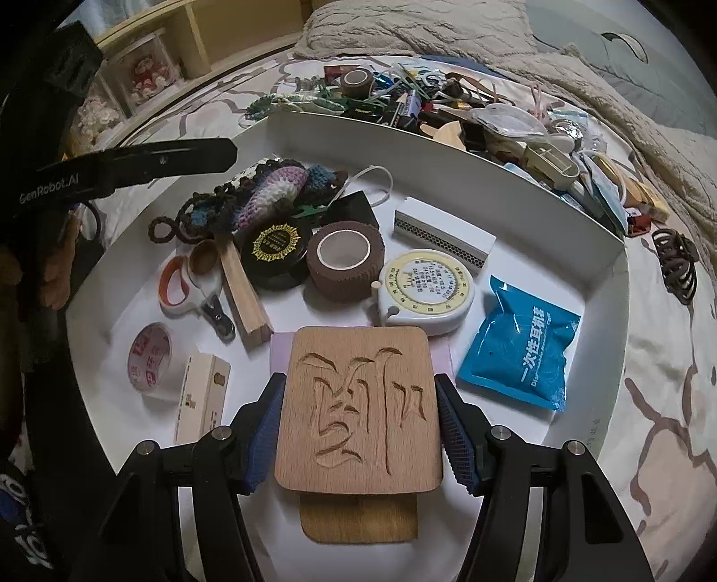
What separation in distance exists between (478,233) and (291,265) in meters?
0.122

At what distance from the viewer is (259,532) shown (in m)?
0.109

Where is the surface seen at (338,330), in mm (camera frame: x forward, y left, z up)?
(122, 10, -10)

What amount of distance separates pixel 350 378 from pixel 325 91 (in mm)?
434

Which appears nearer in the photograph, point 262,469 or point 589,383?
point 262,469

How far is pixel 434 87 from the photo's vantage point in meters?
0.293

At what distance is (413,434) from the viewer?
93 millimetres

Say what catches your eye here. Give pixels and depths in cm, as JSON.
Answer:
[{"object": "white box", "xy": [447, 151], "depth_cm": 17.7}, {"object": "brown tape roll", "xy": [345, 259], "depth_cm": 16.0}, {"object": "light brown wooden plaque", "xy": [359, 408], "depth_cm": 10.0}, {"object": "blue sachet", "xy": [520, 340], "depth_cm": 13.6}]

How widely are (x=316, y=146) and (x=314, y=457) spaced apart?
252 mm

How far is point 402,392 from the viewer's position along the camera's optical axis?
105mm

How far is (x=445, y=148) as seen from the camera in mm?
176

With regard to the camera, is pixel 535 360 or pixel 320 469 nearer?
pixel 320 469

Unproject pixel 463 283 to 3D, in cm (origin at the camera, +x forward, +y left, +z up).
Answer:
(14.7, -5.8, 1.4)

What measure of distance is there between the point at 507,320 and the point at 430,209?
91 millimetres

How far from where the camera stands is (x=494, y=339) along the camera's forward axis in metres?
0.140

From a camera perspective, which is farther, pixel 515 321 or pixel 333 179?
pixel 333 179

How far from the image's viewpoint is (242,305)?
0.509ft

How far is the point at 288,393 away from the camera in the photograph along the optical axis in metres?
0.104
